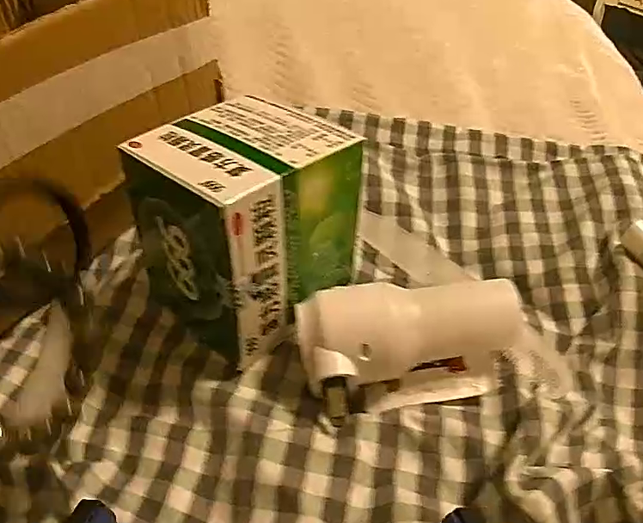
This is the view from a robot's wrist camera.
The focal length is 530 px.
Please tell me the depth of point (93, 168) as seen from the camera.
That's 26.3 cm.
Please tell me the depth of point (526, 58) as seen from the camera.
That's 50.9 cm.
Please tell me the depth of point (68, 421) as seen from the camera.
That's 21.1 cm.
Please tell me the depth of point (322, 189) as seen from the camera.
That's 21.5 cm.
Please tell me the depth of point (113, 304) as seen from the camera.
That's 26.8 cm.
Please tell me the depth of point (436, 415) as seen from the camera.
That's 21.7 cm.
